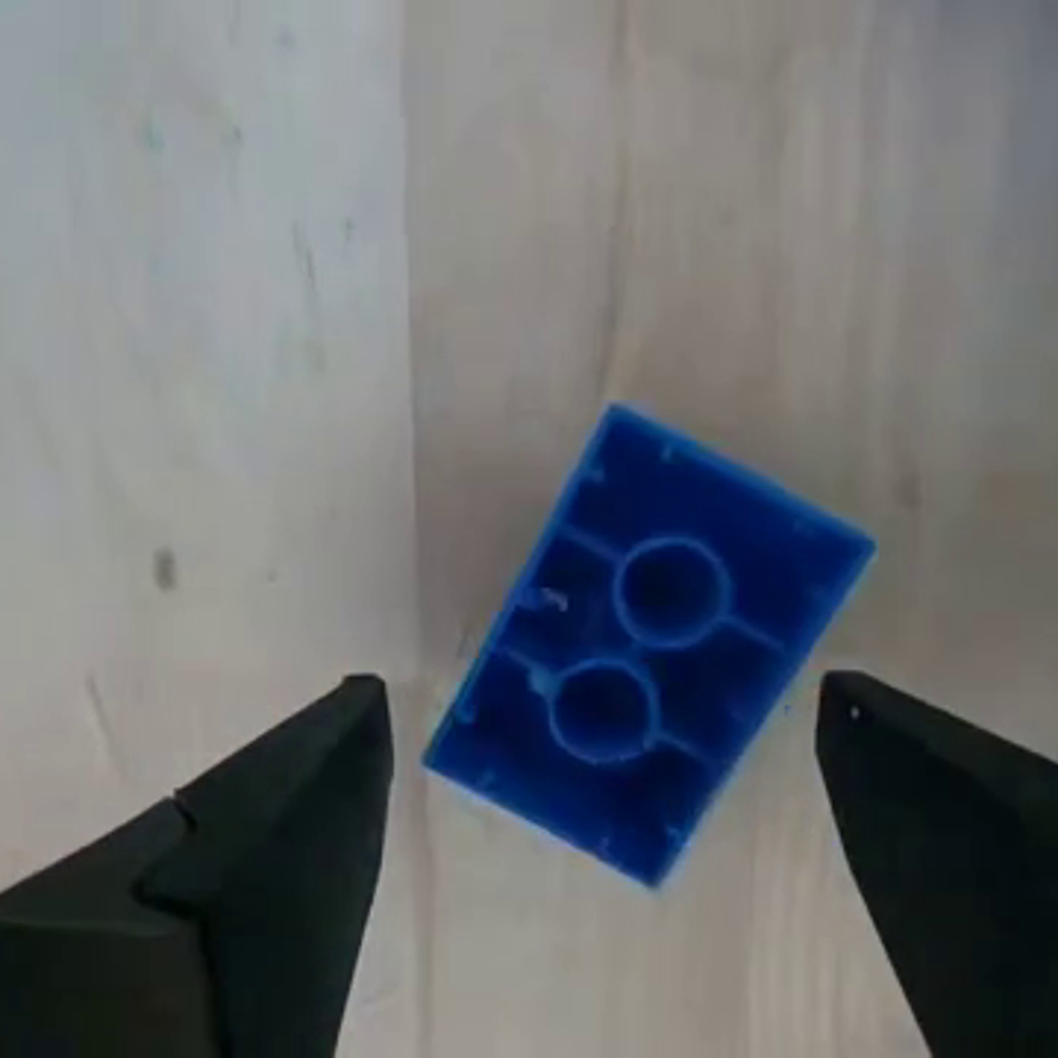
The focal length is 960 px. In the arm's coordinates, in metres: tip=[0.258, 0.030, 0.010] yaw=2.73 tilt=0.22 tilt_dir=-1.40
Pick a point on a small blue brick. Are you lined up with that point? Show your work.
Small blue brick: at (648, 645)
Going straight down, the gripper lands at: (599, 695)
Offset right in the image ≈ 0.006 m
Offset up in the image ≈ 0.007 m
Image right, in the arm's axes = (cos(yaw), sin(yaw)) = (cos(2.73), sin(2.73)) = (-0.916, 0.400)
Image up, in the arm's axes = (-sin(yaw), cos(yaw)) = (-0.400, -0.916)
Move = offset right × image right + offset up × image up = 0.006 × (-0.916, 0.400) + 0.007 × (-0.400, -0.916) = (-0.008, -0.004) m
New position = tip + move = (0.258, 0.030) + (-0.008, -0.004) = (0.250, 0.026) m
Length of the move = √((-0.008)² + (-0.004)²) = 0.009 m
Lined up (within 0.02 m)? 0.009 < 0.02, so yes
